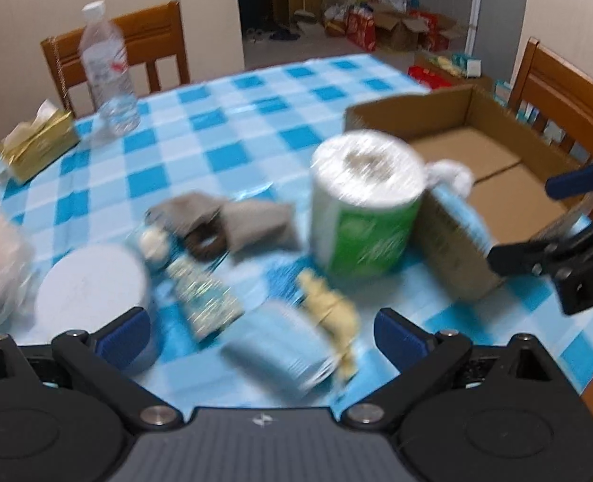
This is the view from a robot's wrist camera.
How far does the white-lidded jar @ (91, 283) lie from the point of view of this shot? Tell me briefly. About 0.233 meters.
Of the checked table @ (218, 118) and the loose blue face mask @ (279, 346), which lies nearer to the camera? Tell me briefly. The loose blue face mask is closest.
What's the range from the camera to the grey cloth @ (237, 217)? Tell me briefly. It's about 0.336 meters away.
Depth of the small yellow cloth @ (330, 304) from the viewer? Tell me briefly. Roughly 0.281 meters.
What's the distance from my viewpoint to the spot at pixel (32, 243)? Tell me briefly. 0.345 meters.
depth of the glittery sachet @ (201, 293)
Tell me briefly. 0.289 meters, roughly.
What's the distance to the spot at pixel (488, 215) from the camera position? Tell me briefly. 0.364 meters or so.
